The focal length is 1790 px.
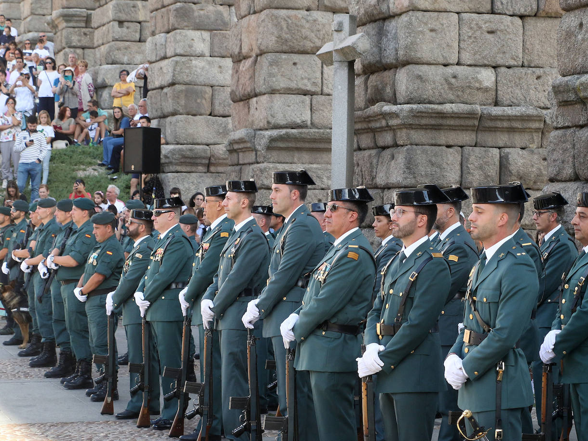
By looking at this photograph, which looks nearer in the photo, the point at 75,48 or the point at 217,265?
the point at 217,265

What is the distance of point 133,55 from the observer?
3655cm

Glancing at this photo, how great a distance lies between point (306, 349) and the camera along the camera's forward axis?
1026 centimetres

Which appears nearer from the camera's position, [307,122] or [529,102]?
[529,102]

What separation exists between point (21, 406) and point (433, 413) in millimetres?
6766

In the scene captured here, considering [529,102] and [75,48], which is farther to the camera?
[75,48]

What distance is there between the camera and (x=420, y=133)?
15628mm

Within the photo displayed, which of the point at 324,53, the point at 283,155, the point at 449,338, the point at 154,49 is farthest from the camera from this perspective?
the point at 154,49

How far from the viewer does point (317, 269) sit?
34.2ft

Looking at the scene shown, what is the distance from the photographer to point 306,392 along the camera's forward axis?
36.4 feet

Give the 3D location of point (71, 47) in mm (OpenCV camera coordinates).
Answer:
(-5184, -4034, 41592)

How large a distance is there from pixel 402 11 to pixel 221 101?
532 inches

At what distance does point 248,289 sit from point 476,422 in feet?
14.1

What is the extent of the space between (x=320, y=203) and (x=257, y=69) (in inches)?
180

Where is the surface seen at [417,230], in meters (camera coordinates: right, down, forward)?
(0.66, 0.05, 9.55)

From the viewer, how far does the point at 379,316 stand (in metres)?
9.73

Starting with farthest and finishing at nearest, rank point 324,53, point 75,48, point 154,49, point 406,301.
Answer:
point 75,48, point 154,49, point 324,53, point 406,301

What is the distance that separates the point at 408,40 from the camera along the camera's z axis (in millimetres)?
15544

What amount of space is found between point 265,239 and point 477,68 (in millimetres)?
4180

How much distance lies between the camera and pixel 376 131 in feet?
53.5

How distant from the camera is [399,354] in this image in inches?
361

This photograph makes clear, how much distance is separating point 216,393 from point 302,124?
7683 mm

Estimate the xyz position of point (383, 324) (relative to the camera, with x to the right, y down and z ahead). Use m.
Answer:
(0.47, 0.55, 9.43)
